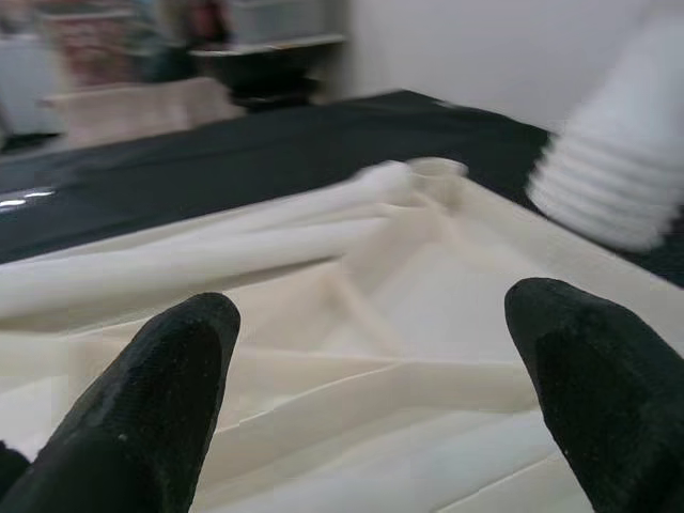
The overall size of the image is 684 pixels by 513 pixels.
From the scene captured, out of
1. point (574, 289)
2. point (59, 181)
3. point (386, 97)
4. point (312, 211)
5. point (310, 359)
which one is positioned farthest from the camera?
point (386, 97)

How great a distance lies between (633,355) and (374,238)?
0.27 m

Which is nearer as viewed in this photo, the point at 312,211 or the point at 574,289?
the point at 574,289

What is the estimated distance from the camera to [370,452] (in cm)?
17.6

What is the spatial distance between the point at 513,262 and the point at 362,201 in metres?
0.13

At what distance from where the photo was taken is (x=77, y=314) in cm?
27.2

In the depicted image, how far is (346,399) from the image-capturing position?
7.51 inches

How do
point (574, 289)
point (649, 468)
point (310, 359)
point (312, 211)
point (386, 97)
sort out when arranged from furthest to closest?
point (386, 97), point (312, 211), point (310, 359), point (574, 289), point (649, 468)

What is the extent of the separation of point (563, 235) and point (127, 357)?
305 millimetres

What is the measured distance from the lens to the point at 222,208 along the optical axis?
1.421 ft

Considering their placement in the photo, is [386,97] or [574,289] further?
[386,97]

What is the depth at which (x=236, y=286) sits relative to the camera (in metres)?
0.30

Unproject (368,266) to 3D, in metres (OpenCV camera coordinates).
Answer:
(0.015, 0.008, 0.308)

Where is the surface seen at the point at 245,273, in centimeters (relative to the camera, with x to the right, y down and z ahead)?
(-7.0, 1.2, 30.0)

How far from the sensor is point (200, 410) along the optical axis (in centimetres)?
7.7

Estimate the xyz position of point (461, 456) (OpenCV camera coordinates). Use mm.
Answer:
(44, 77, 167)

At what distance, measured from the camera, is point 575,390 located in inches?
2.93

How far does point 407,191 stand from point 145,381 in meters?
0.33

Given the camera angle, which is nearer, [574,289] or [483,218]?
[574,289]

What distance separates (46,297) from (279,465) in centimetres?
19.2

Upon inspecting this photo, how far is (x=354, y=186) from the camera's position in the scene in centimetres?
38.6

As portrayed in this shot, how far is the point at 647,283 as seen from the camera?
258 mm
